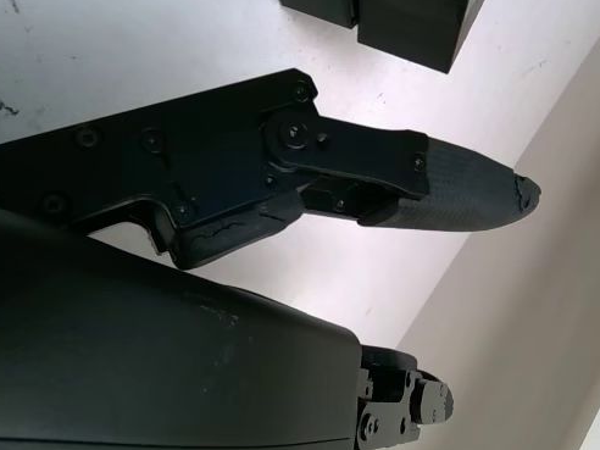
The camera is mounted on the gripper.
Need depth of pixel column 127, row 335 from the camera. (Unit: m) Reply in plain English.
The camera depth at pixel column 127, row 335 is 0.06 m.
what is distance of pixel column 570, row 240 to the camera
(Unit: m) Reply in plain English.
Pixel column 570, row 240 is at a depth of 0.58 m.
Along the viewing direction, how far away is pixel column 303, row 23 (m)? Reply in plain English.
The estimated depth of pixel column 303, row 23 from the camera is 0.18 m.
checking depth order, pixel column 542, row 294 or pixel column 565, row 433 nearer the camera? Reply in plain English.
Looking at pixel column 542, row 294 and pixel column 565, row 433, the camera sits closer to pixel column 565, row 433.
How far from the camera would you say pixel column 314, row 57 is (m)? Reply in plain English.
The depth of pixel column 314, row 57 is 0.19 m.
